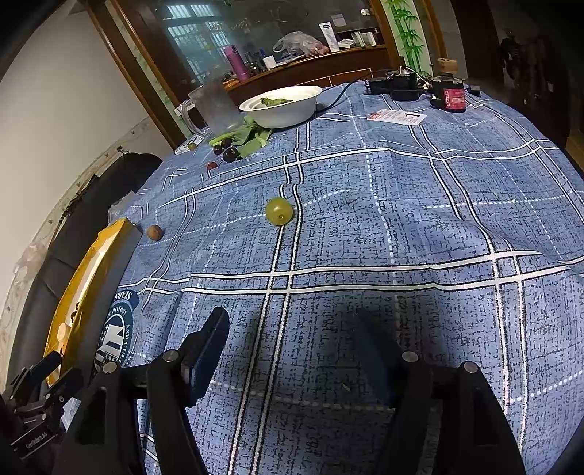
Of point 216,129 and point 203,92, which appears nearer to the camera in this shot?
point 203,92

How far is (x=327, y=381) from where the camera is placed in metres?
0.11

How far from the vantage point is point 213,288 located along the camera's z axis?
18.1 cm

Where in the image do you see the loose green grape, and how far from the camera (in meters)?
(279, 210), 0.189 meters

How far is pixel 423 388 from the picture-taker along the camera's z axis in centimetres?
5.2

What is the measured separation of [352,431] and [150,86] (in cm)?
184.7

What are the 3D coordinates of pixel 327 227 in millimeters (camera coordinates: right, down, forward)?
(31, -20, 177)

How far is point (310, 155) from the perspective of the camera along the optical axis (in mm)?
221

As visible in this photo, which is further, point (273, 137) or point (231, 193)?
point (273, 137)

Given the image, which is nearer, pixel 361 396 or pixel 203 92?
pixel 361 396

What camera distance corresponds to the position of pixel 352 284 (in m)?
0.14

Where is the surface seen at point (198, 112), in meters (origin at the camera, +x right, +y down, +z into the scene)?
(-0.541, -0.834, 1.072)

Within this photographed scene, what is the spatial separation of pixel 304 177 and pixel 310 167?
1.3 cm

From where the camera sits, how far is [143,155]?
1.12 metres

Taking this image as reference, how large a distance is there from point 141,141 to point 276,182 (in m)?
1.68

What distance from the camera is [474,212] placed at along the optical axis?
128 mm

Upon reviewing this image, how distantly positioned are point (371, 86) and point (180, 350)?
0.50 metres

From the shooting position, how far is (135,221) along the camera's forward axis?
352mm

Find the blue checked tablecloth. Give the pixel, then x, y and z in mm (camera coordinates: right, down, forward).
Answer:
(402, 226), at (77, -17, 137)
